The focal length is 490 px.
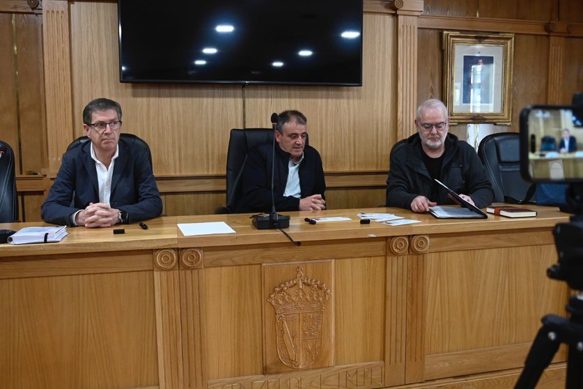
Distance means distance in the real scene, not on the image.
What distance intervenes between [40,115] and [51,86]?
32 centimetres

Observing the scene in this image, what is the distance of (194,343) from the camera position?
1.71 metres

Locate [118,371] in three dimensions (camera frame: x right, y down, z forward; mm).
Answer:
(-592, 605, 1674)

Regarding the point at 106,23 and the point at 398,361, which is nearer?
the point at 398,361

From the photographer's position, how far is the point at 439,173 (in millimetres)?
2584

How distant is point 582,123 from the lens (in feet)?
3.04

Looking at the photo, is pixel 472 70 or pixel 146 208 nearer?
pixel 146 208

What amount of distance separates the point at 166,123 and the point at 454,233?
6.60 feet

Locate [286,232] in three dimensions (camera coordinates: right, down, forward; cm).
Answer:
(-2, 14, 177)

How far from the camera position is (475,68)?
151 inches

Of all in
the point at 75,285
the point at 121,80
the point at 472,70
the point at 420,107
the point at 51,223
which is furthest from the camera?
the point at 472,70

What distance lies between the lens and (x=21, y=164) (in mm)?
3189

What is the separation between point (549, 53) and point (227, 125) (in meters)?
2.76

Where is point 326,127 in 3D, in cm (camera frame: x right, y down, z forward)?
(24, -46, 342)

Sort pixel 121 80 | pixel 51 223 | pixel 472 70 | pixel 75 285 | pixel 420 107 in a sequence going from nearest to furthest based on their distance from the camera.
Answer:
pixel 75 285
pixel 51 223
pixel 420 107
pixel 121 80
pixel 472 70

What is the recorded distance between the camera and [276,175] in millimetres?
2756

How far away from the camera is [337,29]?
3.33 meters

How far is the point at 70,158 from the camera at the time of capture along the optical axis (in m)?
2.24

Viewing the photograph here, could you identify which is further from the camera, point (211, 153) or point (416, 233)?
point (211, 153)

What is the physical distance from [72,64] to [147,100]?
478 millimetres

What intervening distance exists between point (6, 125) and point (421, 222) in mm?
2696

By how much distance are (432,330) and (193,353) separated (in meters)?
0.91

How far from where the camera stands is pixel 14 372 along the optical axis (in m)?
1.61
